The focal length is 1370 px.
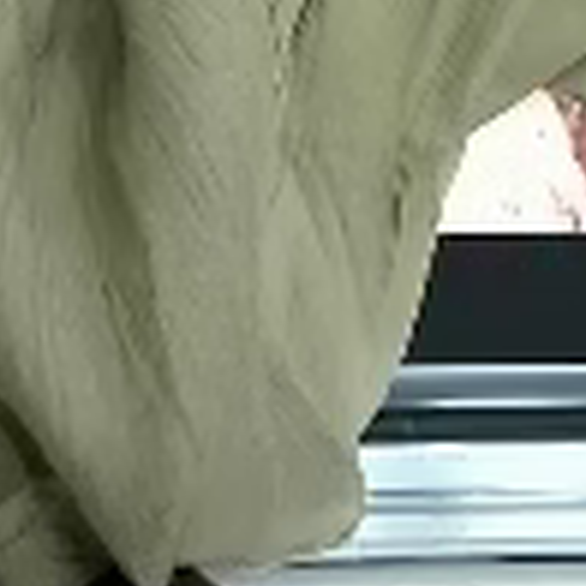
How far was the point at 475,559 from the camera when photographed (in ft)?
1.428

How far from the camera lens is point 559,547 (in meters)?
0.438

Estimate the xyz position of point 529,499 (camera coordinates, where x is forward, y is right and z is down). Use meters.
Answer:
(0.434, 0.073, 0.065)

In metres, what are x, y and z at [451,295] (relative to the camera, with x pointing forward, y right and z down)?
(0.418, 0.047, 0.001)

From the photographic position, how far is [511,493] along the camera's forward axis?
1.420ft

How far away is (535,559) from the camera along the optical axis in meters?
0.438

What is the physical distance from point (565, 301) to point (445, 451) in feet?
0.187

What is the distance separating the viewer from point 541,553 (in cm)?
43.8

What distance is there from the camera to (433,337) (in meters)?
0.420

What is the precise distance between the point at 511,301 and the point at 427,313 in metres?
0.025

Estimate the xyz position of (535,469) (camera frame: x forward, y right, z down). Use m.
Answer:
(0.432, 0.075, 0.055)

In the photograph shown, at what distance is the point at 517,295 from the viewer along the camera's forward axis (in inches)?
16.55

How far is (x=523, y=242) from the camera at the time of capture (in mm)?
417

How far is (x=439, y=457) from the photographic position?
0.428 meters
